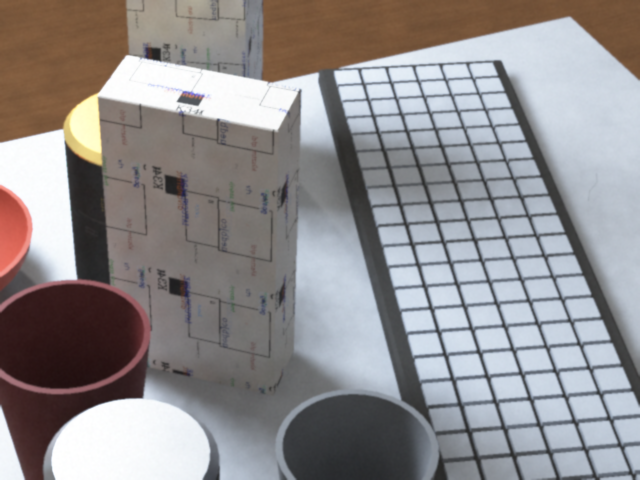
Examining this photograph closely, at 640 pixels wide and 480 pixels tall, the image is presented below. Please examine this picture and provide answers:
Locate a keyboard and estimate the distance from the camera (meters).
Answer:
[481,276], 0.883 meters

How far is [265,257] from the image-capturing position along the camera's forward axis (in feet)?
2.51

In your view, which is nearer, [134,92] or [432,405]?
[134,92]

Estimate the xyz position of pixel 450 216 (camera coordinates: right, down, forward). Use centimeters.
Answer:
(7.9, -1.4, 92.5)

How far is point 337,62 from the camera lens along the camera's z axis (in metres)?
2.32

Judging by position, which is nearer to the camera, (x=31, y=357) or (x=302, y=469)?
(x=302, y=469)

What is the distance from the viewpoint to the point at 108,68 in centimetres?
228.3

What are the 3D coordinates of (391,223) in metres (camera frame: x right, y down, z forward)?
(0.043, -0.010, 0.918)

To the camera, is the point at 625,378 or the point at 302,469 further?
the point at 625,378

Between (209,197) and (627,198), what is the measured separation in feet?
1.10

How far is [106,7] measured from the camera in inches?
95.18

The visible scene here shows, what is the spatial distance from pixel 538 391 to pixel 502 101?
0.897ft

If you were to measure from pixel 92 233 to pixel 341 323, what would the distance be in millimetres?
150

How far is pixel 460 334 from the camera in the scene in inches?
33.22

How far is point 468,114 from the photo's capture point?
3.312 ft

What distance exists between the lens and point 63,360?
76.7 cm

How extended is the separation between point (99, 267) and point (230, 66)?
5.54 inches

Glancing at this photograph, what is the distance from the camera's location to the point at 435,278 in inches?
34.64
